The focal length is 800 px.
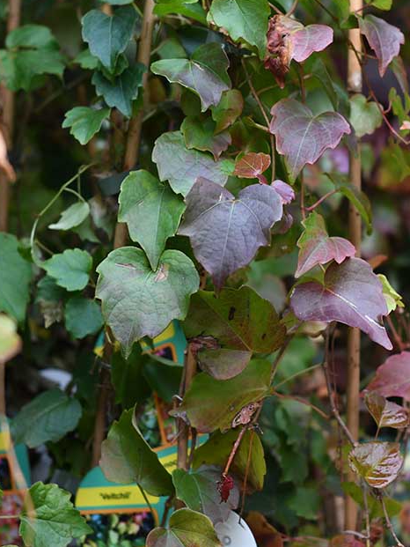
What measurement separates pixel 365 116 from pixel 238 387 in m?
0.29

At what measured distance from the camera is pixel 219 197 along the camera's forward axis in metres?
0.63

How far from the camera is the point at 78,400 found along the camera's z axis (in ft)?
2.79

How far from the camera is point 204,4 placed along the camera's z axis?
734 millimetres

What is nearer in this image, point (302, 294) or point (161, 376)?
point (302, 294)

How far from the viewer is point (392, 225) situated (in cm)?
135

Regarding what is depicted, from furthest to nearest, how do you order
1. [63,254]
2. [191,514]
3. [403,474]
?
1. [403,474]
2. [63,254]
3. [191,514]

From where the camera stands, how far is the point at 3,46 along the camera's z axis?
1117 mm

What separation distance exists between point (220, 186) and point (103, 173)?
219 millimetres

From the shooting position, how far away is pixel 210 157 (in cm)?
68

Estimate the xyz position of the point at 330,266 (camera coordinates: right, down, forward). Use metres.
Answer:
(0.10, -0.01, 0.66)

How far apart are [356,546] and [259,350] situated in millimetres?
214

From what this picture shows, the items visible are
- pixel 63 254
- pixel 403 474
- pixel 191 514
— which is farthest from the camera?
pixel 403 474

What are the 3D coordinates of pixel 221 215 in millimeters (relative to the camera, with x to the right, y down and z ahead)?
(13, -45, 614)

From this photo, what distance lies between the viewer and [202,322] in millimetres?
683

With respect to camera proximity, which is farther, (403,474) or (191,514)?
(403,474)

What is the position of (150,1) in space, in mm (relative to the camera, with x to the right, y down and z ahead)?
(-53, -264, 778)

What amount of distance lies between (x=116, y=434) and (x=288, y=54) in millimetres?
354

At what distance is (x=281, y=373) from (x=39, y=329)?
33 centimetres

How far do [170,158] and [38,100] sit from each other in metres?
0.54

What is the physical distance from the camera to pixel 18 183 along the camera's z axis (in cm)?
109

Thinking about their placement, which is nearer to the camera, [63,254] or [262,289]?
[63,254]

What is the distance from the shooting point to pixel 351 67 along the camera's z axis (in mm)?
819
